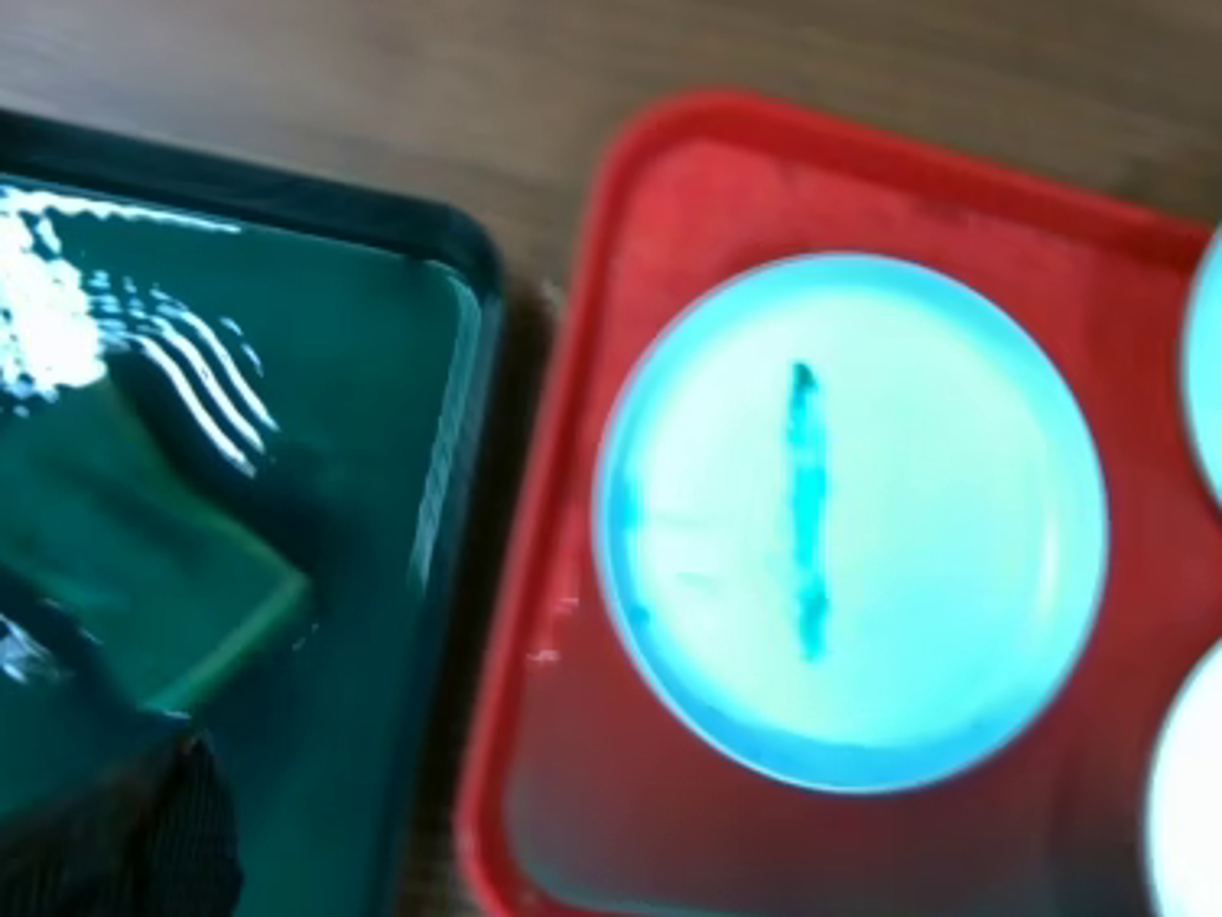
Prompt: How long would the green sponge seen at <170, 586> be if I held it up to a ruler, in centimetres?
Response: 10.1 centimetres

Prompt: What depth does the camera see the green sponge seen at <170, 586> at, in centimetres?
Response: 32.5 centimetres

